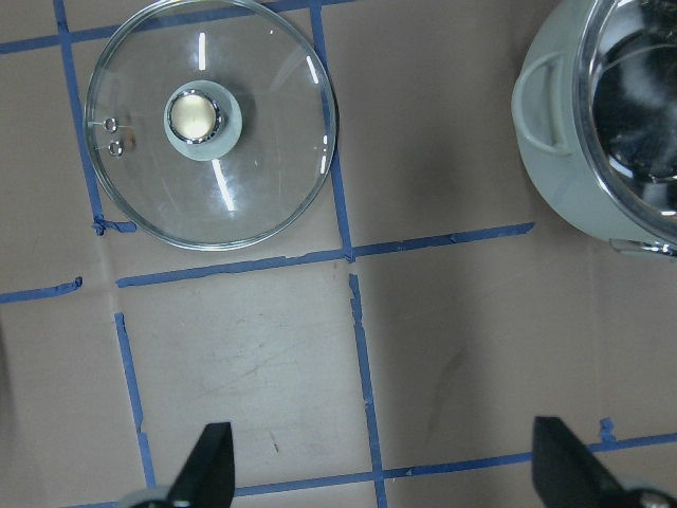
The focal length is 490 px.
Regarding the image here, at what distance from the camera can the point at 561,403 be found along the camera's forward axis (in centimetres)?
50.1

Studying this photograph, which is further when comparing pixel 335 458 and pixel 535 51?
pixel 335 458

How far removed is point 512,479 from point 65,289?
1.641ft

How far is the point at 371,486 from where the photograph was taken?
515 mm

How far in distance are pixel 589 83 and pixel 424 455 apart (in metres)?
0.38

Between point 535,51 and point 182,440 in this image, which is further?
point 182,440

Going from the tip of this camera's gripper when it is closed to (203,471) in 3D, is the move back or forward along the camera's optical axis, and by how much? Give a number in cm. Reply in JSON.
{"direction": "back", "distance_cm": 4.2}

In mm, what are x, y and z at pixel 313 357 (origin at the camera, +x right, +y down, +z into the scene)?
(-30, 106, 498)

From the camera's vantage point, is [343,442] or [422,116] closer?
[422,116]

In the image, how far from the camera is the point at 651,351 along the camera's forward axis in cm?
49.3

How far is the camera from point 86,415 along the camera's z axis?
50.9cm

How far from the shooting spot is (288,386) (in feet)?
1.65

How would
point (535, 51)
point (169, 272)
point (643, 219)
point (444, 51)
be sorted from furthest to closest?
point (169, 272) → point (444, 51) → point (535, 51) → point (643, 219)

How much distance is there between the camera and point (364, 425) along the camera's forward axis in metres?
0.51

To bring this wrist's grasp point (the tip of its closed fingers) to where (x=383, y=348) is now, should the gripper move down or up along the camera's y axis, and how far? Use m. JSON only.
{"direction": "down", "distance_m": 0.038}

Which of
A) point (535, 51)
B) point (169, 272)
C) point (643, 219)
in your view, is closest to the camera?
point (643, 219)

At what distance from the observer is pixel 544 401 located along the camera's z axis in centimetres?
50.1

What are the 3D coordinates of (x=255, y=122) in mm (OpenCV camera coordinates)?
(-84, -125, 469)

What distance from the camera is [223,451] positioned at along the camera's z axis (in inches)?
5.30

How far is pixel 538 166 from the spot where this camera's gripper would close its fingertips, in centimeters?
31.2

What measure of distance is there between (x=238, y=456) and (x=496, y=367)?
283 mm

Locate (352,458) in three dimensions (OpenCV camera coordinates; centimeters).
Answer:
(1.0, 21.5, 51.1)

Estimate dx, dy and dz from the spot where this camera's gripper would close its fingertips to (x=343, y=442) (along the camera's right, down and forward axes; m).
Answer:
(-0.012, 0.139, 0.348)

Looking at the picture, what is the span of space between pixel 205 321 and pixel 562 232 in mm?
364

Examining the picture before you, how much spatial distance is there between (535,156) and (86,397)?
19.41 inches

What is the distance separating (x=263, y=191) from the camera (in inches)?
18.78

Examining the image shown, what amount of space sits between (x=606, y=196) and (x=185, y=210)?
367 millimetres
